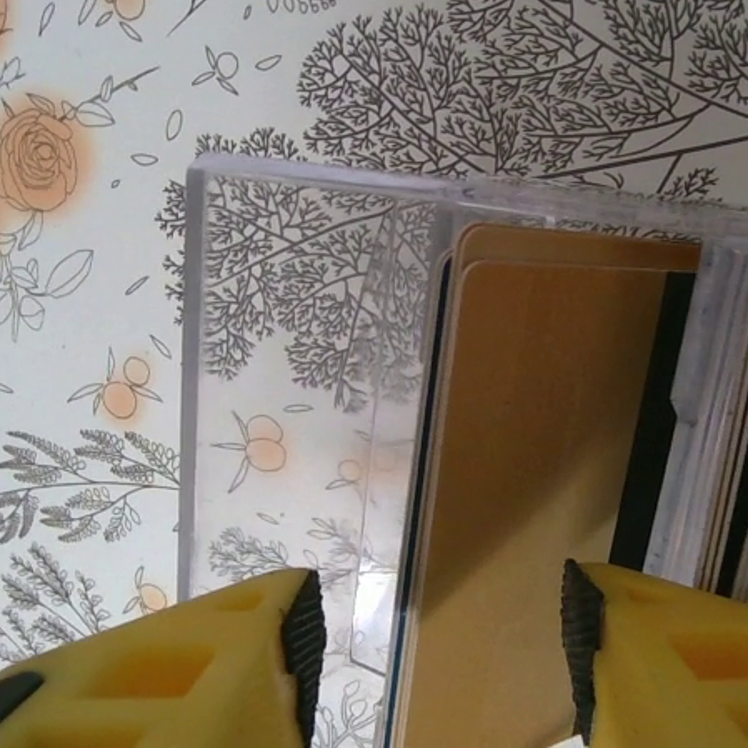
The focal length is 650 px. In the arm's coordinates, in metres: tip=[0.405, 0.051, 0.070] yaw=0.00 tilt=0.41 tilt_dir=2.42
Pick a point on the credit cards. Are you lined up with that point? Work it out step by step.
Credit cards: pixel (548, 498)
Going straight down, the gripper lands at: (444, 595)
Error right in the picture ≈ 0.014 m
Error up in the picture ≈ 0.014 m
Picture right, in the arm's axes = (cos(yaw), sin(yaw)) = (cos(0.00), sin(0.00)) = (1.000, 0.000)
Picture up, in the arm's axes = (-sin(yaw), cos(yaw)) = (0.000, 1.000)
Move = error right × picture right + error up × picture up = 0.014 × (1.000, 0.000) + 0.014 × (0.000, 1.000) = (0.014, 0.014) m
Target = tip + move = (0.405, 0.051) + (0.014, 0.014) = (0.419, 0.065) m
Length of the move = √(0.014² + 0.014²) = 0.01980 m
Lined up (within 0.02 m)? 0.01980 < 0.02, so yes
